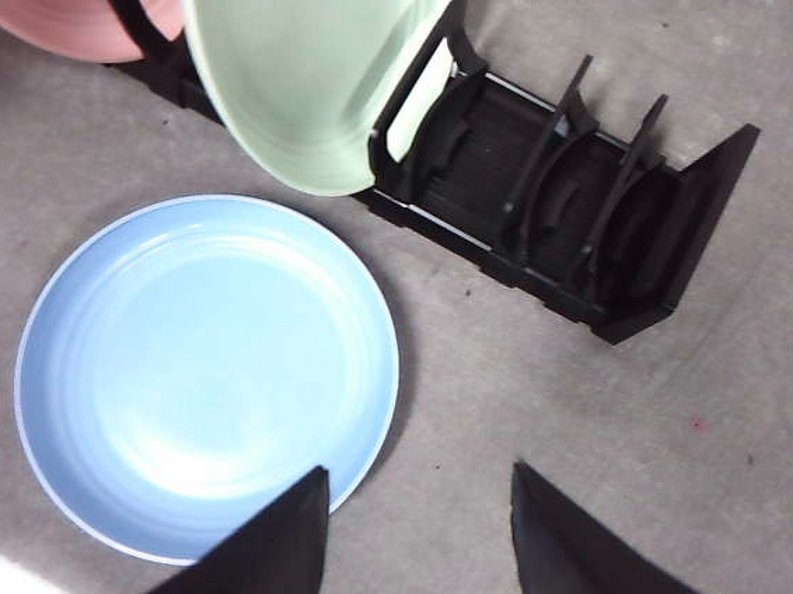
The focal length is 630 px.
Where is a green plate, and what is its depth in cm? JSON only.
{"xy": [311, 84], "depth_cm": 34.3}
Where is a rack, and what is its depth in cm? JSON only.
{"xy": [562, 196], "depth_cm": 39.1}
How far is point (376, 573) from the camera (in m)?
0.35
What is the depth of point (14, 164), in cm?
38.3
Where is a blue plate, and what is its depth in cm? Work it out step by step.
Pixel: (205, 370)
Endpoints: (21, 439), (387, 306)
Apparent size = √((387 − 21)² + (439 − 306)²) = 389 px
Real size ≈ 20.3 cm
Distance from the camera = focal length × real size / apparent size = 630 × 20.3 / 389 = 32.9 cm
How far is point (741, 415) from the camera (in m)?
0.39
